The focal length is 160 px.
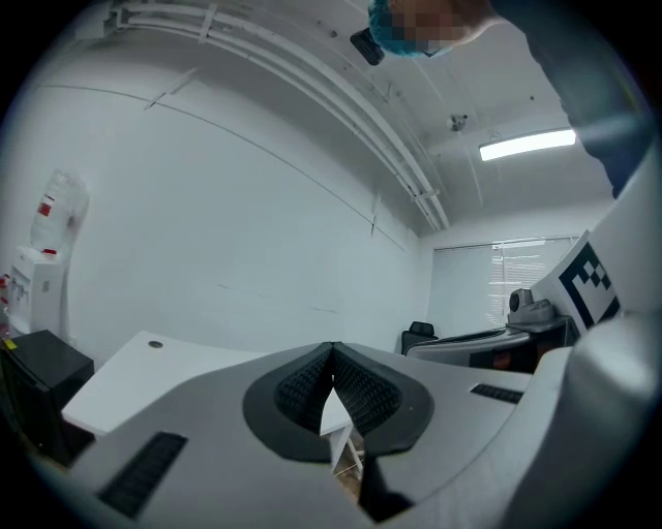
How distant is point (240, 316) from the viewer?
3.062 ft

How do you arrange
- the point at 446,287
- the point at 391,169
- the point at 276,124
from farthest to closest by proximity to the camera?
the point at 446,287, the point at 391,169, the point at 276,124

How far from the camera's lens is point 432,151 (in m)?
1.966

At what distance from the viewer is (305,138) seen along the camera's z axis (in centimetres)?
132.1

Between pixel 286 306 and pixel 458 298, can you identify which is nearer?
pixel 286 306

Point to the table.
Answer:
[134, 372]

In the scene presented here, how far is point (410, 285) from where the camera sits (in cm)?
237.6

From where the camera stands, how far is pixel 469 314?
174.7 cm

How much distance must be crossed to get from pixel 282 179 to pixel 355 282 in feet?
3.890

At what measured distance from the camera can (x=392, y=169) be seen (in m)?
1.601

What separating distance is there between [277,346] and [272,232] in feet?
2.808

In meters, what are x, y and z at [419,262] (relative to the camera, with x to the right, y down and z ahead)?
(1.583, -0.053, 2.567)

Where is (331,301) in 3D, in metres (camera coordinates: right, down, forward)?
(0.008, 0.323, 1.401)

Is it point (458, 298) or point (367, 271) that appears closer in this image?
point (367, 271)

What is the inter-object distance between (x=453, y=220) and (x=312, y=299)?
2767mm

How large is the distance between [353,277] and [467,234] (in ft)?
7.117

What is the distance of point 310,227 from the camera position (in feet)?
4.296

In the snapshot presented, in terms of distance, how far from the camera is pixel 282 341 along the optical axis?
1097mm
